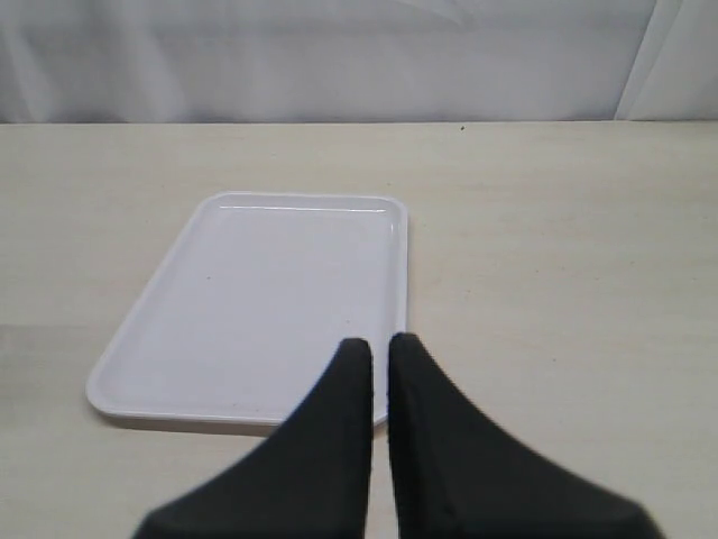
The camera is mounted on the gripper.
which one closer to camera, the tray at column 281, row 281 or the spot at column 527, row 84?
the tray at column 281, row 281
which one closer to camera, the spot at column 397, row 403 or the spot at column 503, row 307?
the spot at column 397, row 403
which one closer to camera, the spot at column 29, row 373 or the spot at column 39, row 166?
the spot at column 29, row 373
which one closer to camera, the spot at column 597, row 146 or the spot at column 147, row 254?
the spot at column 147, row 254
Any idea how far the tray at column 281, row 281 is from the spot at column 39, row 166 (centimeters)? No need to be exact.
approx 37 cm
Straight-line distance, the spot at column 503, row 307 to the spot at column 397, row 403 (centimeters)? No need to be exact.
Around 35 cm.
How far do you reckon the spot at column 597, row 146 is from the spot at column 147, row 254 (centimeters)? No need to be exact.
It comes to 52 cm.
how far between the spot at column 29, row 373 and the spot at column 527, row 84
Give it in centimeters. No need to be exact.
Roughly 62 cm in a straight line.
